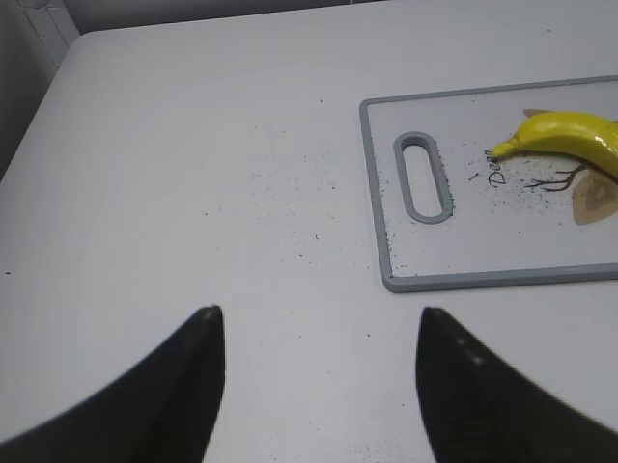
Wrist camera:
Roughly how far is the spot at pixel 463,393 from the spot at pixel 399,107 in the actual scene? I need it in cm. Close to 42.8 cm.
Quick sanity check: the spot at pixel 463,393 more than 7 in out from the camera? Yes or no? no
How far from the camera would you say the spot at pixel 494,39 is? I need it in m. Maybe 0.560 m.
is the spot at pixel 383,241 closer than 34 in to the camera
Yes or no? yes
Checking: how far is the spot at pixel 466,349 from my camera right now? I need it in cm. I'd say 10.1 cm.
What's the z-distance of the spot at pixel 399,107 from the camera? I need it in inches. It's about 19.6 in away.
